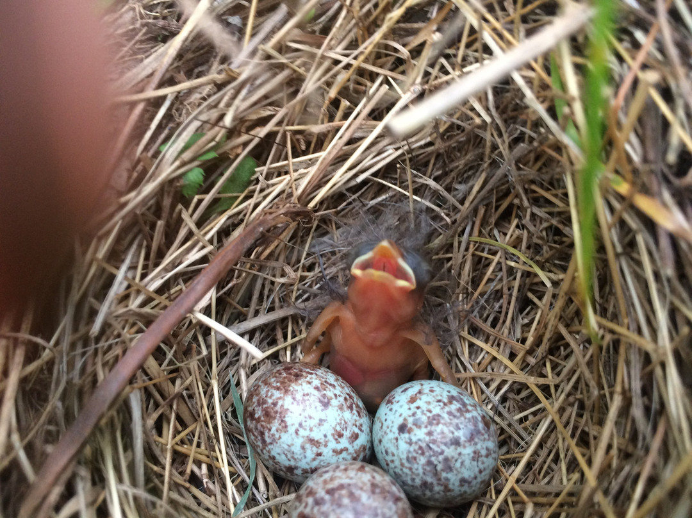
To pick up the speckled egg located at (305,420), how wide is it across? [centimeters] -> 1.6 cm
Let me know the depth of the speckled egg located at (305,420). [centimeters] -> 8.7 cm
